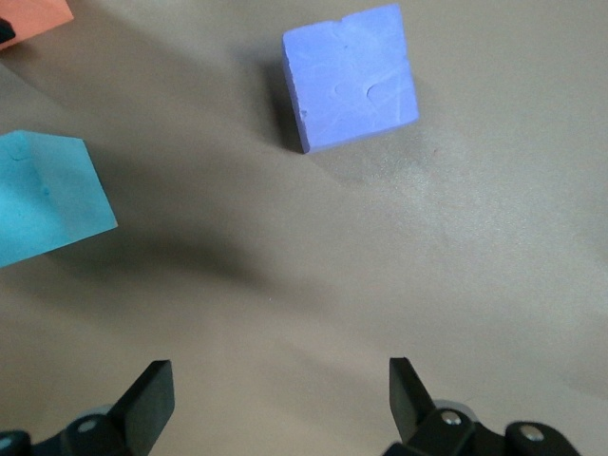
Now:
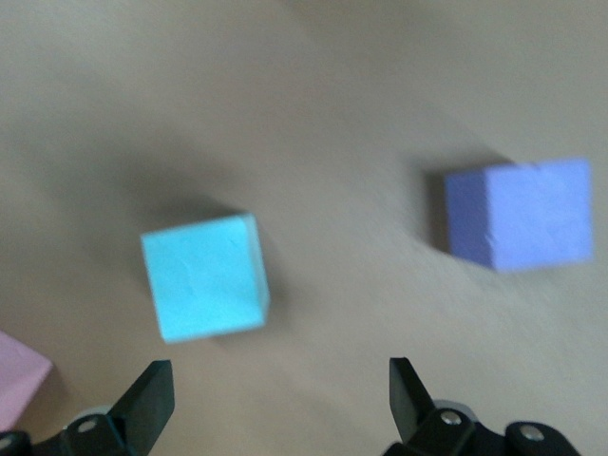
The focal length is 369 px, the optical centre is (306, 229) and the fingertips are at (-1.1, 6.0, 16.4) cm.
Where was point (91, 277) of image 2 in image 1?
out of view
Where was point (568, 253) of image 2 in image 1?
[394, 118]
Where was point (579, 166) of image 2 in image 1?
[389, 14]
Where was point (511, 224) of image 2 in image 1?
[323, 94]
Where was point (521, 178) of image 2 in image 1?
[322, 36]
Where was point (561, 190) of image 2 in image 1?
[372, 45]
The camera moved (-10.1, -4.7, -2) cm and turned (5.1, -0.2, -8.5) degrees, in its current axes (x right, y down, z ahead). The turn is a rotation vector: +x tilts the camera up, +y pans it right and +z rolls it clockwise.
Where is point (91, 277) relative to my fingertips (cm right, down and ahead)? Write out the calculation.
Same point in image 1: out of view, so can't triangulate
Depth ≈ 26.4 cm
Right of the camera = (x - centre x) × depth / focal length = (91 - 306) × 26.4 / 369 = -15.4 cm
Down from the camera = (y - centre y) × depth / focal length = (277 - 229) × 26.4 / 369 = 3.4 cm
Offset = (right, down, depth) - fingertips = (-15.4, 3.4, 26.4) - (-1.1, 6.0, 16.4) = (-14.3, -2.6, 10.0) cm
Would closing now pinch that exact spot? no
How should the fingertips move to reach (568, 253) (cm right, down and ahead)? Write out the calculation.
Same point in image 1: (394, 118)
Lens distortion: small
With the camera's turn undone = (394, 118) rotated by (-5.1, 0.2, 8.5) degrees = (406, 167)
Shift in x = 406 - 568 = -162 px
Pixels from centre = 406 - 306 = 100 px
Depth = (focal length × move right - pixels from centre × move ahead) / shift = (369 × (-10.1) - 100 × (-2)) / (-162) = (-3726.9 - (-200)) / (-162) = -3526.9 / (-162) = 21.8 cm
Right of the camera ≈ 15.7 cm
Down from the camera ≈ 1.4 cm
Offset = (right, down, depth) - fingertips = (15.7, 1.4, 21.8) - (-1.1, 6.0, 16.4) = (16.8, -4.6, 5.4) cm
Would closing now pinch that exact spot? no
